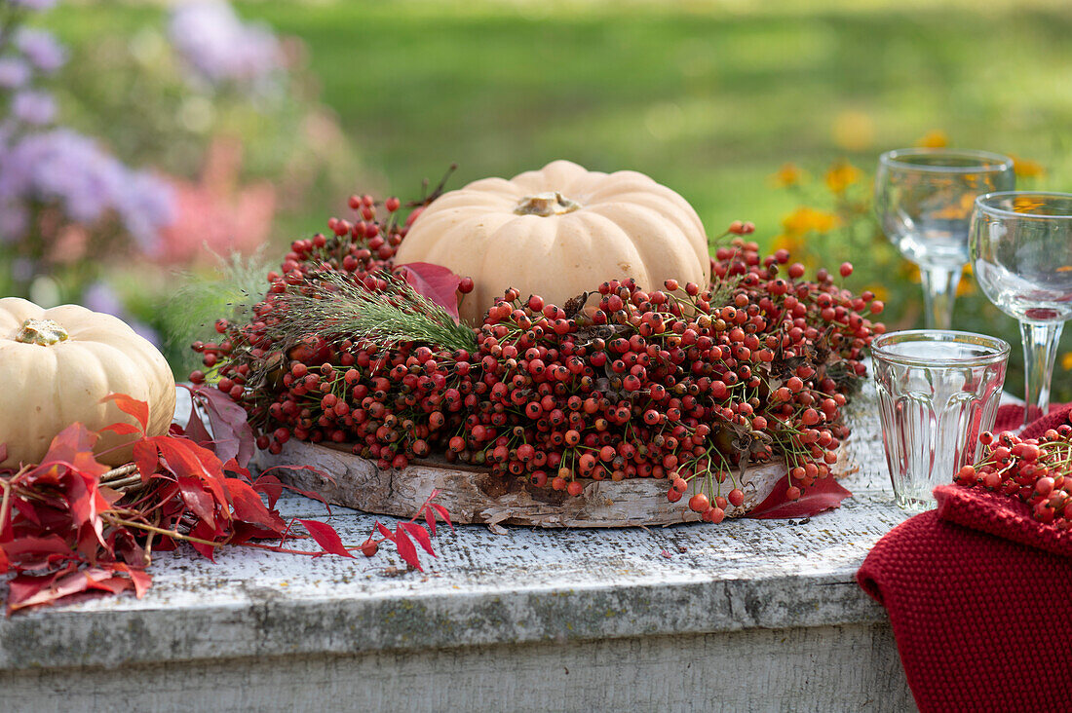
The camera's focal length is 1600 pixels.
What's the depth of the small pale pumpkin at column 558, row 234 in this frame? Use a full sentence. The distance between the lens and the small pale pumpkin at column 558, row 234 is 93.5 centimeters.
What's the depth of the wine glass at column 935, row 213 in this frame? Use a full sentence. The distance between the lens and the wine glass at column 935, row 213 is 106.3 centimeters.
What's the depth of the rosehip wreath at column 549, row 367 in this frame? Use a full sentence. The distance between the lens and the rosehip wreath at column 549, row 367 is 85.8 centimeters.
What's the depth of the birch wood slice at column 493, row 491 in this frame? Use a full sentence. The distance between the lens and the birch wood slice at column 493, row 491 is 88.3 centimeters.
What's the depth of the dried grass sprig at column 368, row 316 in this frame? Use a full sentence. The distance between the lens and the dried grass sprig at column 368, row 316 is 89.8 centimeters.
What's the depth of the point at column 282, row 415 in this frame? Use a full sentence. The distance between the lens and the point at column 282, row 415 is 92.6 centimeters.
